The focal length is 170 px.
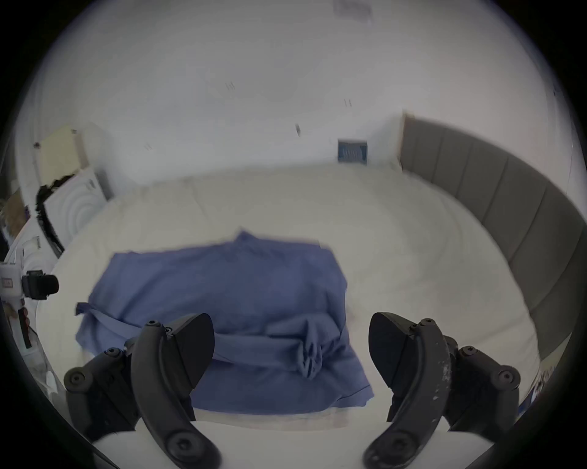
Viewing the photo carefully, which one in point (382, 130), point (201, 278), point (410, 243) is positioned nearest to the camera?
point (201, 278)

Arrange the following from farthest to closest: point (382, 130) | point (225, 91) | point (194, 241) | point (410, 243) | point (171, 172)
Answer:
point (171, 172)
point (382, 130)
point (225, 91)
point (194, 241)
point (410, 243)

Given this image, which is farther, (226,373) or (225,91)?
(225,91)

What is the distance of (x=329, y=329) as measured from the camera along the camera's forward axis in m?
0.22

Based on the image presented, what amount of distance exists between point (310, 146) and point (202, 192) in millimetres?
609

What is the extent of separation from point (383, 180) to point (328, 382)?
0.74 m

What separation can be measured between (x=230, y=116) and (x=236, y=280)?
2.857 feet

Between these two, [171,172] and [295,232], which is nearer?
[295,232]

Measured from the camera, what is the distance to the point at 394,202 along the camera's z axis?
50.6 centimetres

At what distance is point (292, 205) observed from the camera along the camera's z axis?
51.9 cm

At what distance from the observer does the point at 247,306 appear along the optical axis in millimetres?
271

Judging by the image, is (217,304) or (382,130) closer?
(217,304)

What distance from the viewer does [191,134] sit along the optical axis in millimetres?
779

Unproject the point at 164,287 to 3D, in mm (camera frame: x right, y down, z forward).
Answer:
(-277, 113, 293)

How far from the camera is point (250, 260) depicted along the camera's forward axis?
1.102 ft

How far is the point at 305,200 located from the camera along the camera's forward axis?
21.23 inches

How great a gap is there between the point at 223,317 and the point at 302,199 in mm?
410

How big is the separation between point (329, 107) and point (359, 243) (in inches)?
30.76

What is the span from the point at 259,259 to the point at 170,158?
1.03m

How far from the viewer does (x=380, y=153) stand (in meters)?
0.89

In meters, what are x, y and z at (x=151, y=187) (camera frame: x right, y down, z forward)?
(-0.898, -0.298, 0.831)

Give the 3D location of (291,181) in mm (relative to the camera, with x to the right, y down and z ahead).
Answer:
(-8, -217, 677)

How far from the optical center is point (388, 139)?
0.83 meters
